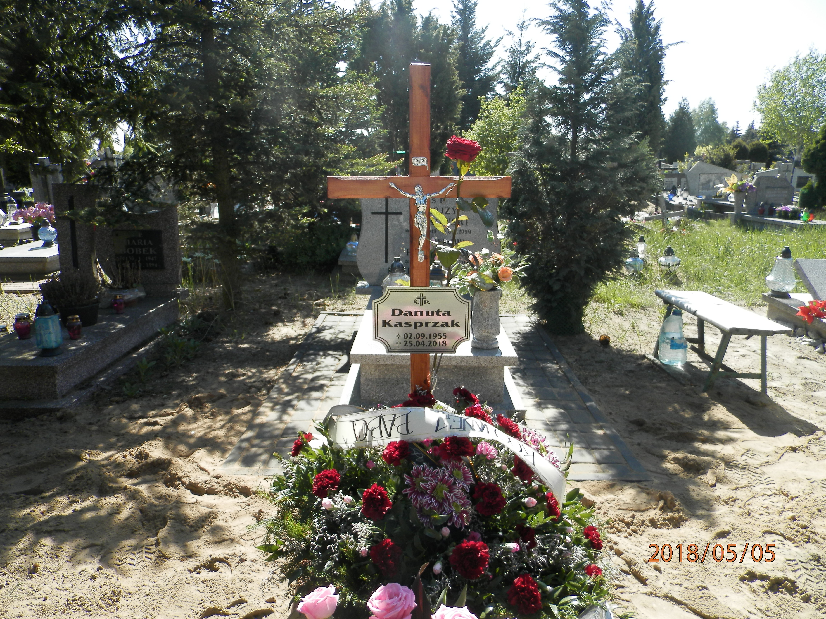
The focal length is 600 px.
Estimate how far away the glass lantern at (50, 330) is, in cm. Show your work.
Edge pixels: (43, 297), (47, 356)
Actual span ≈ 31.2 cm
Apparent span = √((47 − 43)² + (356 − 297)²) = 59 px
Depth = focal length × actual span / apparent span = 600 × 31.2 / 59 = 317.3 cm
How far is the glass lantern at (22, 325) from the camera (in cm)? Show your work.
Edge pixels: (22, 312), (22, 339)
Actual span ≈ 15.7 cm
Apparent span = 339 − 312 = 27 px
Depth = focal length × actual span / apparent span = 600 × 15.7 / 27 = 348.9 cm
